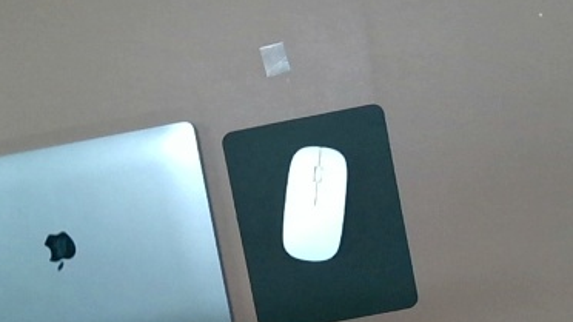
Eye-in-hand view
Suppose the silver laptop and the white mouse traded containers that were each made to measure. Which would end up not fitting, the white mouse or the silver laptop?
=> The silver laptop.
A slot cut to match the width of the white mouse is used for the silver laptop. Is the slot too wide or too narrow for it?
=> Too narrow.
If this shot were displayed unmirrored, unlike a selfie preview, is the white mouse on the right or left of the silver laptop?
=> Right.
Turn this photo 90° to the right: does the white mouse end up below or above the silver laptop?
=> Below.
